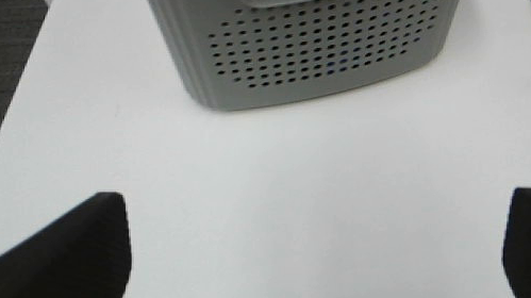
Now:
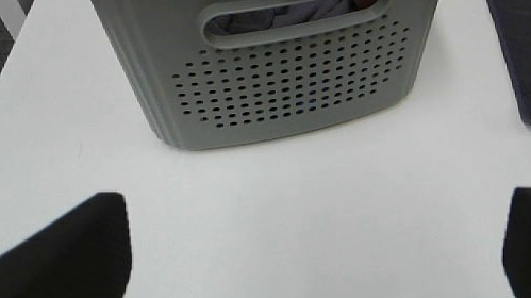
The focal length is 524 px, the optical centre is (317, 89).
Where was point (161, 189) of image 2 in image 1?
[198, 146]
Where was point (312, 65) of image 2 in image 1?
[344, 24]
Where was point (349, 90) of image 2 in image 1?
[380, 51]
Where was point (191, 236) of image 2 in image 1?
[228, 190]
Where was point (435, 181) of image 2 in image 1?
[466, 139]
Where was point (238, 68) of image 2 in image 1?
[272, 28]
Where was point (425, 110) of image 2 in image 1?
[455, 69]
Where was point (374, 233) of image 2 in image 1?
[405, 189]
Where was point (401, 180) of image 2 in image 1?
[432, 138]
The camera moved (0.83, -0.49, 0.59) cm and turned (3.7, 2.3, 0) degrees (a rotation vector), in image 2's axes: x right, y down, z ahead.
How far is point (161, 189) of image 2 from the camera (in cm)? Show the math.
Same point in image 1: (198, 146)
Lens distortion: small
Without the rotation = (198, 146) rotated by (-3.7, -2.3, 0) degrees = (174, 181)
Parallax in x = 174 - 161 = 13 px
Pixels from centre = 174 - 317 = -143 px
Depth = (focal length * move right - pixels from centre * move ahead) / parallax = (524 * 0.83 - (-143) * 0.59) / 13 = (434.92 - (-84.37)) / 13 = 519.29 / 13 = 39.9 cm
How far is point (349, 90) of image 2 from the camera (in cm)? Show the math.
Same point in image 1: (380, 51)
Lens distortion: small
Without the rotation = (380, 51) rotated by (-3.7, -2.3, 0) degrees = (359, 85)
Parallax in x = 359 - 349 = 10 px
Pixels from centre = 359 - 317 = 42 px
Depth = (focal length * move right - pixels from centre * move ahead) / parallax = (524 * 0.83 - 42 * 0.59) / 10 = (434.92 - 24.78) / 10 = 410.14 / 10 = 41.0 cm
